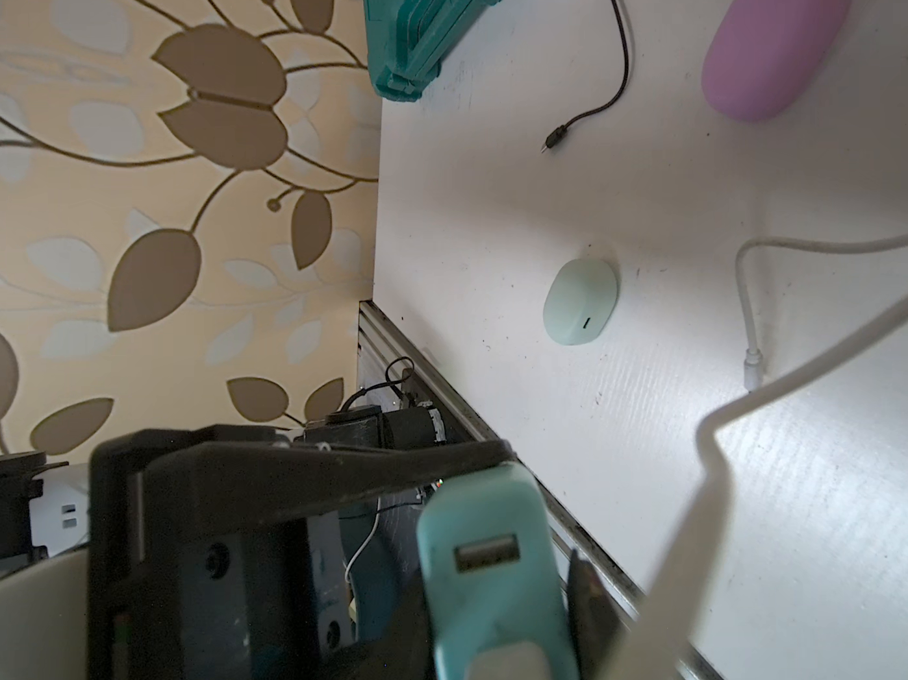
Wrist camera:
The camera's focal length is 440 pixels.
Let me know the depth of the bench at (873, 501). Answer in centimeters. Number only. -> 18.1
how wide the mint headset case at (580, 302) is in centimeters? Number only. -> 4.3
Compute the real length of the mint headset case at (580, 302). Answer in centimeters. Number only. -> 6.2
